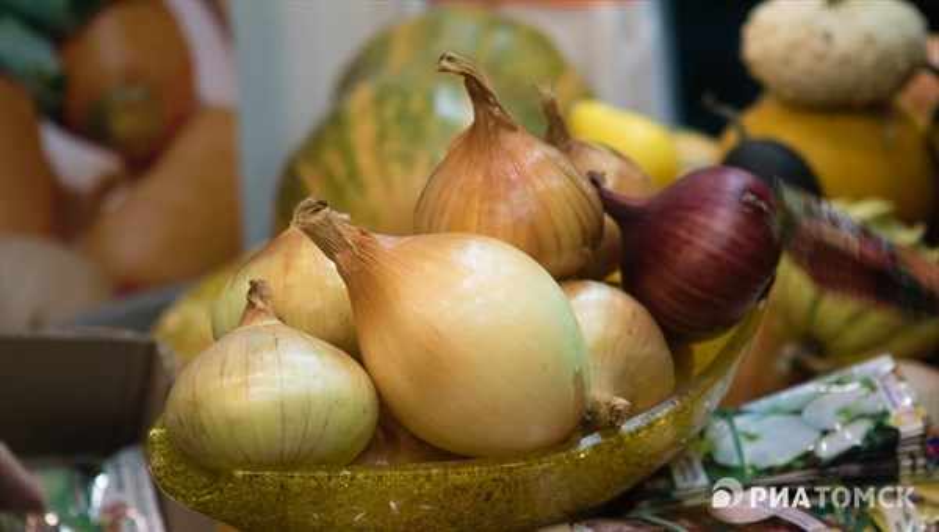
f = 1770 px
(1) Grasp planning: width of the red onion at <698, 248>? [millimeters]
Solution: It's about 83mm across.
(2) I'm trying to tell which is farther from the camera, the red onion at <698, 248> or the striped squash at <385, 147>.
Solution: The striped squash is deeper.
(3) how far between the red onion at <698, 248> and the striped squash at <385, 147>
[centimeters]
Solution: About 51.8cm.
